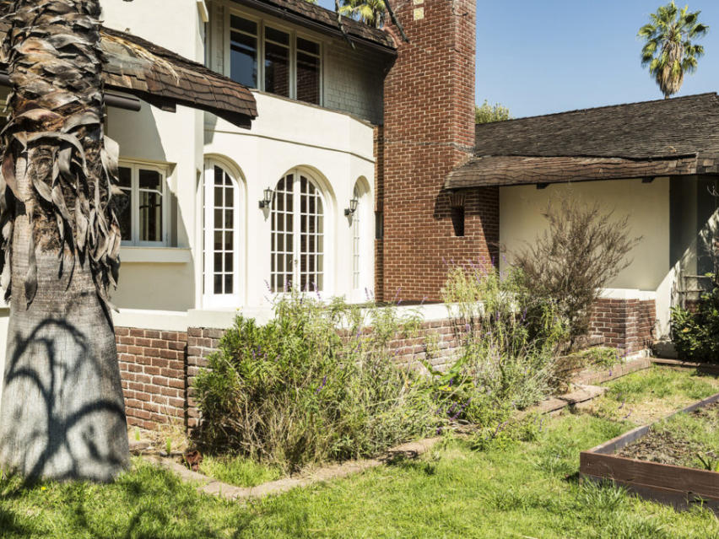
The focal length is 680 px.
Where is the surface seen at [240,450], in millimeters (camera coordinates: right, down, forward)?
(-959, 1468, 5536)

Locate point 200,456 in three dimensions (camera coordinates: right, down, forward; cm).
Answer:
(-127, 150, 546)

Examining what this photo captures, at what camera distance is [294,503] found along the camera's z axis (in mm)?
4503

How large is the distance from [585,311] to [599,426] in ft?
6.47

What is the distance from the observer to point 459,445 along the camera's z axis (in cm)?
599

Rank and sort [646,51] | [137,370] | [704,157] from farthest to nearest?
[646,51] > [704,157] > [137,370]

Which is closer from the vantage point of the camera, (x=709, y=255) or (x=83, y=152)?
(x=83, y=152)

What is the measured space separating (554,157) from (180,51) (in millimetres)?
6941

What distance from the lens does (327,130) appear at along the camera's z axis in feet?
45.7

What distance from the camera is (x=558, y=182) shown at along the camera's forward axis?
1222 centimetres

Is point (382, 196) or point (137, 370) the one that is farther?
point (382, 196)

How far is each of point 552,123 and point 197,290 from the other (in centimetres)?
919

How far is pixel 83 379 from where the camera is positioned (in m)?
4.76

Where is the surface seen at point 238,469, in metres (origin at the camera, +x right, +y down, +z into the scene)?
(-0.91, 1.50, 5.15)

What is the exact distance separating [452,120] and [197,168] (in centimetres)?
610

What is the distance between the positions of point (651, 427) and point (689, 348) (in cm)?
594

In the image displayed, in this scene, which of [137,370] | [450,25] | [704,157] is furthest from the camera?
[450,25]

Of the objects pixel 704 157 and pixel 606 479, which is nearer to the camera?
pixel 606 479

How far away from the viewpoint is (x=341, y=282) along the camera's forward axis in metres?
14.4

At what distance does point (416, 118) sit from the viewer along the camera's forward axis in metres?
14.7

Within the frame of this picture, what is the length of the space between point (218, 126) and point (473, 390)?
7323 millimetres

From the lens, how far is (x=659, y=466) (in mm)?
4592

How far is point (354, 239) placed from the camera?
1521cm
